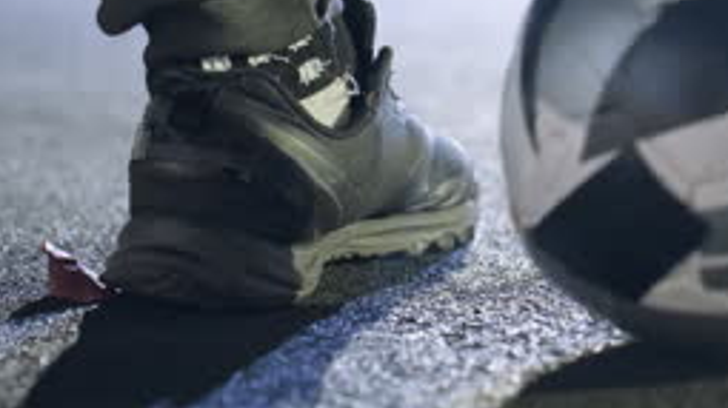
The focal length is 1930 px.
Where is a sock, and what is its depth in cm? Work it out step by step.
Location: (306, 72)
Edge pixels: (204, 58), (358, 84)
Span in pixels = sqrt((358 - 204)^2 + (84 - 58)^2) = 156 px
True span: about 8.0 cm
Distance from the camera = focal length * true span / span in pixels = 1930 * 8.0 / 156 = 99.0 cm
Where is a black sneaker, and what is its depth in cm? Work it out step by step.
Location: (281, 184)
Edge pixels: (132, 212), (461, 149)
Span in pixels = sqrt((461 - 132)^2 + (212 - 149)^2) = 335 px
True span: about 16.5 cm
Distance from the camera = focal length * true span / span in pixels = 1930 * 16.5 / 335 = 95.1 cm
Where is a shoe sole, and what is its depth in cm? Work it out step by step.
Location: (266, 261)
Edge pixels: (104, 275), (475, 229)
Span in pixels = sqrt((475 - 104)^2 + (275 - 229)^2) = 374 px
True span: about 18.4 cm
Distance from the camera = focal length * true span / span in pixels = 1930 * 18.4 / 374 = 95.0 cm
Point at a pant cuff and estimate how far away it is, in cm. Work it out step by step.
Location: (235, 24)
Edge pixels: (147, 47), (318, 4)
Span in pixels = sqrt((318 - 147)^2 + (47 - 4)^2) = 176 px
True span: about 8.7 cm
Distance from the camera = focal length * true span / span in pixels = 1930 * 8.7 / 176 = 95.4 cm
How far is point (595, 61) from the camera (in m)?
0.840
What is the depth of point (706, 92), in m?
0.818
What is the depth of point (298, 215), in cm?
95.9
